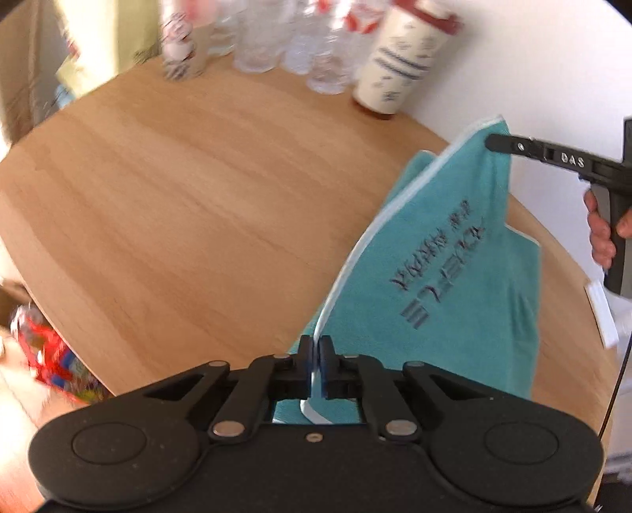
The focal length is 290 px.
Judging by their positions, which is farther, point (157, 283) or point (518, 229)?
point (518, 229)

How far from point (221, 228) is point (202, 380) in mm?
208

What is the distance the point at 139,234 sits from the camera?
239mm

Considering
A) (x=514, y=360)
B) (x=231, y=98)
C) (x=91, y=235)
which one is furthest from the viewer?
(x=231, y=98)

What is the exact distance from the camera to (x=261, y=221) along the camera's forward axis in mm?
279

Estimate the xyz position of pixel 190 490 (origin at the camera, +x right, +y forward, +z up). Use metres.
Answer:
(-0.023, 0.037, -0.040)

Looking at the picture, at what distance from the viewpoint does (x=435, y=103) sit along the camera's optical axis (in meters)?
0.377

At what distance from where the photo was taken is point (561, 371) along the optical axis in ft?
1.002

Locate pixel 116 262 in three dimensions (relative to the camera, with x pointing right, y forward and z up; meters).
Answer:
(-0.185, 0.222, 0.002)

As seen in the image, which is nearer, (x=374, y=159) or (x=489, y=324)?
(x=489, y=324)

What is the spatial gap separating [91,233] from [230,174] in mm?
162

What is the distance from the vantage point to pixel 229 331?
0.743ft

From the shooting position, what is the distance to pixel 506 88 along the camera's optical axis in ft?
0.976

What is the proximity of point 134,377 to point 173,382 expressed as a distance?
16.2 cm

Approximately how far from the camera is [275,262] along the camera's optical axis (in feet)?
0.867

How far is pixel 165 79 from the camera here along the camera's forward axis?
1.130ft

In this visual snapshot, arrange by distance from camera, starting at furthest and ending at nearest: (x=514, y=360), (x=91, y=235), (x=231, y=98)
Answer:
(x=231, y=98) > (x=514, y=360) > (x=91, y=235)

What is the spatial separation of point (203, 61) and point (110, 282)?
327 millimetres

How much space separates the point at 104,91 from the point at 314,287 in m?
0.450

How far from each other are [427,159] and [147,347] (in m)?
0.392

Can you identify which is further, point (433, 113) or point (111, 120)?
point (433, 113)

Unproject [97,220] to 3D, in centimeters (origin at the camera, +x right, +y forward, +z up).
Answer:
(-22.4, 23.1, 4.4)

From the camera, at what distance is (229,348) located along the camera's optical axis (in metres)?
0.221
